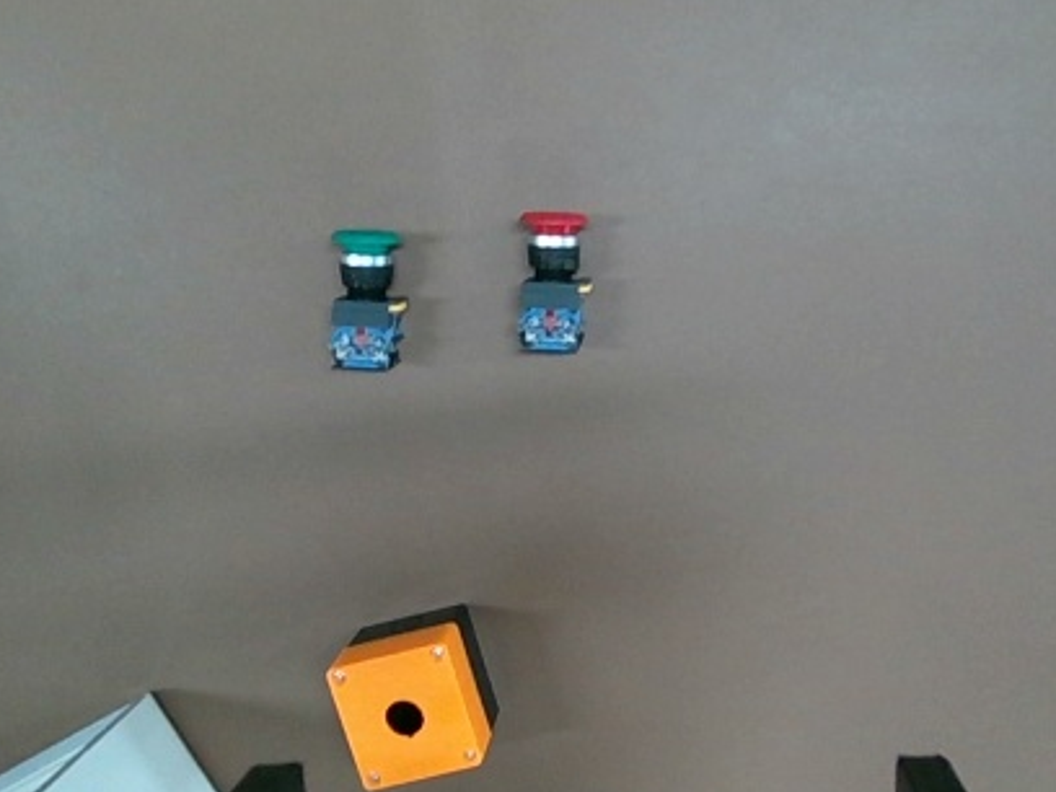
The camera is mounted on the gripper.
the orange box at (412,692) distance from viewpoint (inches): 22.4
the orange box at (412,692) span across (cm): 8.7
